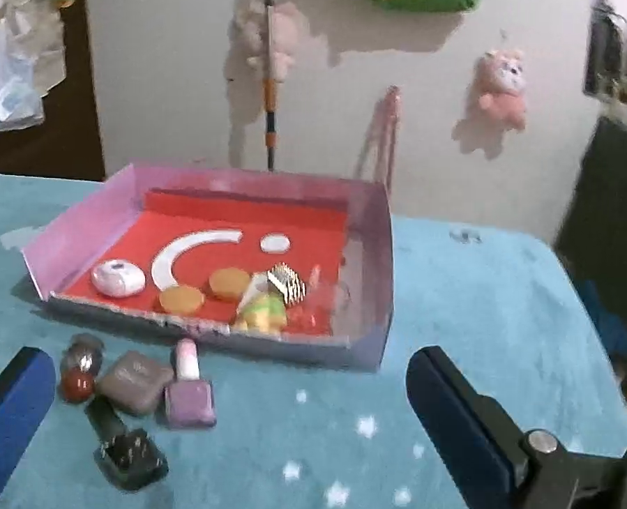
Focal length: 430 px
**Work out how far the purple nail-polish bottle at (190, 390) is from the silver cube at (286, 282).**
140 mm

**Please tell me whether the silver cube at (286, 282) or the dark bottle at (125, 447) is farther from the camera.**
The silver cube

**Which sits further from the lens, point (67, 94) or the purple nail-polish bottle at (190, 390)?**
Point (67, 94)

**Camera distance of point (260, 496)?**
235 mm

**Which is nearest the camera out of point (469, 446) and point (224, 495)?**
Point (469, 446)

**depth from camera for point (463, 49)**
1185 mm

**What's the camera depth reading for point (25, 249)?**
317 mm

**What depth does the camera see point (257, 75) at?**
1217 mm

